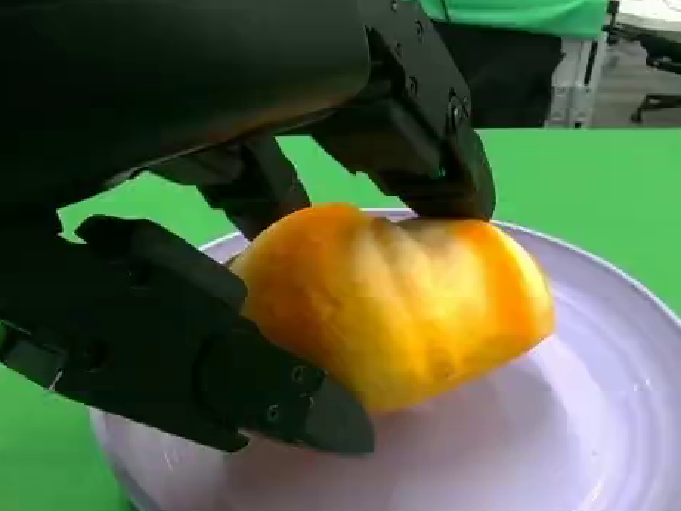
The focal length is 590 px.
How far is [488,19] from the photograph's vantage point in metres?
0.850

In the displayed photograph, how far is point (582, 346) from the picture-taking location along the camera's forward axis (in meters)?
0.218

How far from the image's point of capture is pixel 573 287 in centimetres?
23.6

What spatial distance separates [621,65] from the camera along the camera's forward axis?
4.016m

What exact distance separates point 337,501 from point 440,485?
0.030m

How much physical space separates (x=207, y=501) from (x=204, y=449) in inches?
0.70

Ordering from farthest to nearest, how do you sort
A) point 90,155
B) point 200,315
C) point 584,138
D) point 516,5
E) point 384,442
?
point 516,5 > point 584,138 > point 384,442 > point 200,315 > point 90,155

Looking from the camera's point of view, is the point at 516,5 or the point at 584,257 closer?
the point at 584,257

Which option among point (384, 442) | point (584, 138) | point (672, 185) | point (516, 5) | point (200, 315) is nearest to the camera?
point (200, 315)

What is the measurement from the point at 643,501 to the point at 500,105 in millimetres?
856

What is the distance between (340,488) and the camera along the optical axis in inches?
6.51

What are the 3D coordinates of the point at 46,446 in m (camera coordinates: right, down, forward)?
(-0.089, 0.059, 0.183)

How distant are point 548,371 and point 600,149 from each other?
318mm

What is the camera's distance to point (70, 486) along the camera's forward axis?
0.557ft

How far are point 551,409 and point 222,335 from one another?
134 millimetres

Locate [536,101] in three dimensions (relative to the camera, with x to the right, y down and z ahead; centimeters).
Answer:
(32.1, -25.4, 92.9)

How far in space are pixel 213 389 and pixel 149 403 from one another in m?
0.010

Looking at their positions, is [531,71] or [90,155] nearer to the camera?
[90,155]

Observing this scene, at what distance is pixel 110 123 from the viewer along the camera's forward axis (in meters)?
0.063

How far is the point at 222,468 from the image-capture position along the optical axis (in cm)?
17.1

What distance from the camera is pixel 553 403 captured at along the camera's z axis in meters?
0.194

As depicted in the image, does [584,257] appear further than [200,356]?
Yes

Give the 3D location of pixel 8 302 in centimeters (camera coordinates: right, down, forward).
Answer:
(-4.4, 0.6, 8.0)
